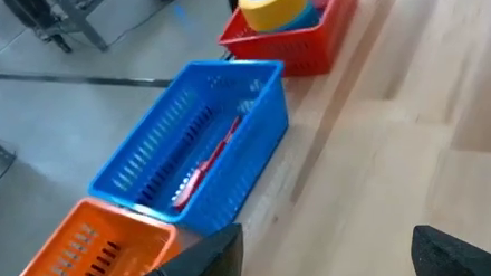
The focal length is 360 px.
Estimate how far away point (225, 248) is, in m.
0.087
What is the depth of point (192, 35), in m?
2.583
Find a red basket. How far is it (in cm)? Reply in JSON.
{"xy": [306, 47], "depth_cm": 32.7}
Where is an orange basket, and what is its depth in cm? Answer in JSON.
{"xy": [107, 245], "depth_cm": 29.2}
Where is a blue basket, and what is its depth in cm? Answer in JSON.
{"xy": [219, 91], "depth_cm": 34.7}
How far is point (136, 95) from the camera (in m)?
2.352
